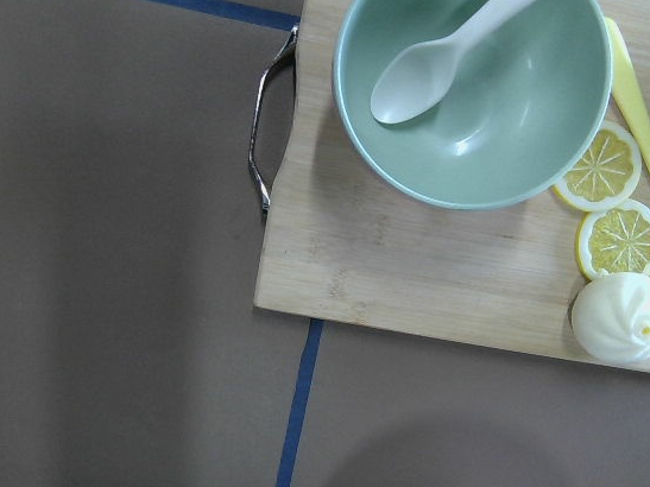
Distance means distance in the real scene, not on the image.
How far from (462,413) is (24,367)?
0.288 m

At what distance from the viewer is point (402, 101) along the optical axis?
1.027 ft

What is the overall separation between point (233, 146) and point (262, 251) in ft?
0.223

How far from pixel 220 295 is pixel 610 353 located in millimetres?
247

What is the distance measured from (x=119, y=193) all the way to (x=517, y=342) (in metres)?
0.273

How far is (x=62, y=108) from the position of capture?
33.7cm

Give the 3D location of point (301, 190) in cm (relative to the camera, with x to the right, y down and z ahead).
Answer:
(-1.5, -3.3, 34.2)

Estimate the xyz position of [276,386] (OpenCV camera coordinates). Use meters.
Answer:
(-0.032, 0.094, 0.358)

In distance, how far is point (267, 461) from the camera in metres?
0.361

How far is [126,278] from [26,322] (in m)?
0.069

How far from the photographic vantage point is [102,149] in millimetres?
341

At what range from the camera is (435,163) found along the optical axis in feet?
1.039

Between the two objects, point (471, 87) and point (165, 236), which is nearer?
point (471, 87)

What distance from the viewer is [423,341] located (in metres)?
0.362

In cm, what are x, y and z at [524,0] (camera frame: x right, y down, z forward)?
(9.9, -12.0, 27.5)

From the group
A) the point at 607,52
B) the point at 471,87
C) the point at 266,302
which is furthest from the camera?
the point at 266,302

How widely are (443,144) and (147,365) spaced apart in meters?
0.231

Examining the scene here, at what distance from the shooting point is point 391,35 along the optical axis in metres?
0.306

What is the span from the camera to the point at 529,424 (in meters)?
0.371

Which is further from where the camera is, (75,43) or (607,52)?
(75,43)

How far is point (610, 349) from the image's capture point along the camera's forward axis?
1.116 feet

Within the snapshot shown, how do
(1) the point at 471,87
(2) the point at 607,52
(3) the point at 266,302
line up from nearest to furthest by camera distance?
1. (2) the point at 607,52
2. (1) the point at 471,87
3. (3) the point at 266,302

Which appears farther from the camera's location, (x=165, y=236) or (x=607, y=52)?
(x=165, y=236)
